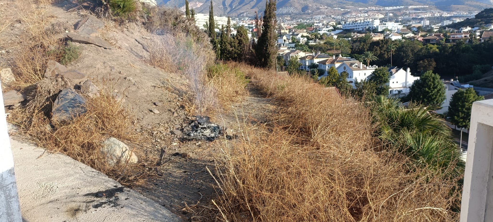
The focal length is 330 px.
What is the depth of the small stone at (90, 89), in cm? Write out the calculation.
Edge pixels: (80, 90), (98, 90)
Physical size ≈ 31.3 cm
Size in the image = 98 − 80 = 18 px
Distance from the camera = focal length × physical size ÷ size in the image = 330 × 31.3 ÷ 18 = 573.8 cm
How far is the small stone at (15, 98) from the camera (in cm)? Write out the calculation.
Edge pixels: (3, 98), (26, 98)
Physical size ≈ 36.9 cm
Size in the image = 26 − 3 = 23 px
Distance from the camera = focal length × physical size ÷ size in the image = 330 × 36.9 ÷ 23 = 529.4 cm
